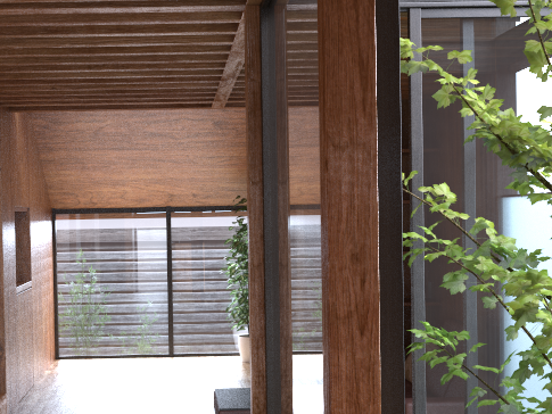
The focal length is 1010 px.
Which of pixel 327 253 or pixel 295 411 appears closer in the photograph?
pixel 327 253

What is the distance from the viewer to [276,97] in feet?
12.4

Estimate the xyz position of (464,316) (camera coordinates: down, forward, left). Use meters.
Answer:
(0.45, 4.19, -0.77)

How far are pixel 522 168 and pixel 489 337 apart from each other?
45.5 inches

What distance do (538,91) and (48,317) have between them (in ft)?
21.7

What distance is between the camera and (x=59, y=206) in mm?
10207

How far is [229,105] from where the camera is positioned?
7870 mm

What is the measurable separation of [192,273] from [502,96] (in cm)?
653

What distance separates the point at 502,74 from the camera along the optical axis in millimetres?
4217

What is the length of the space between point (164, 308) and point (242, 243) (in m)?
1.25

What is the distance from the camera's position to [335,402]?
200cm

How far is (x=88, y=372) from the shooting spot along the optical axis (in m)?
9.33

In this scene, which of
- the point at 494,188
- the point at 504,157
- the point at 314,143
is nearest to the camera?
the point at 314,143

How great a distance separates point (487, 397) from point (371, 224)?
2405 mm

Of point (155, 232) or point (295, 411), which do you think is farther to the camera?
point (155, 232)

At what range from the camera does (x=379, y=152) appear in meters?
2.07

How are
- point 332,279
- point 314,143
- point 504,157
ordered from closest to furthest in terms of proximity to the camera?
point 332,279
point 314,143
point 504,157

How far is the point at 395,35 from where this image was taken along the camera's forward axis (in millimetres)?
2077

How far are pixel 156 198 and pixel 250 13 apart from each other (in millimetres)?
6239

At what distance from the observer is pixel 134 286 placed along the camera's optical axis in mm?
10335

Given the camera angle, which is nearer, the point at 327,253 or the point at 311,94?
the point at 327,253

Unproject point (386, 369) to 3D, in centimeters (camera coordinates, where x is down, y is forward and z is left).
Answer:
(33, 207, -22)

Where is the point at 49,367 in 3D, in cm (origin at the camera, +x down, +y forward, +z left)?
(157, 964, 220)
